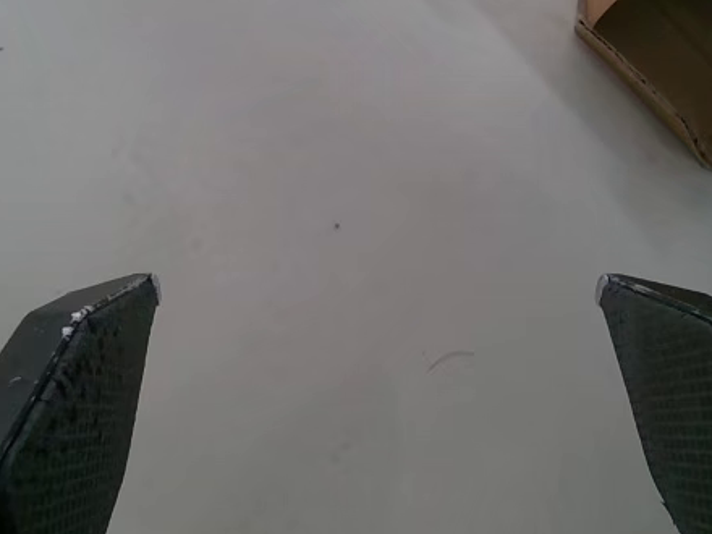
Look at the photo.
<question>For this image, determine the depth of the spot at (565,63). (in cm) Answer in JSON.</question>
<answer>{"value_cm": 21.1}</answer>
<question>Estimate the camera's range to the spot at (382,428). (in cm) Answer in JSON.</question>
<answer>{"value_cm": 13.6}</answer>
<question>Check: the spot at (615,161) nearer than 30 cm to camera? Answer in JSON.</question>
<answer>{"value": true}</answer>
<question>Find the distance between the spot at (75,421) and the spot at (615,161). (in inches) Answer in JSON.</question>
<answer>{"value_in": 7.0}</answer>
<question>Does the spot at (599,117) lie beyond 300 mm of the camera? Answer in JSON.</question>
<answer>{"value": false}</answer>
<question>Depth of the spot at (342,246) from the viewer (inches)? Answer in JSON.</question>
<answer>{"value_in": 6.0}</answer>
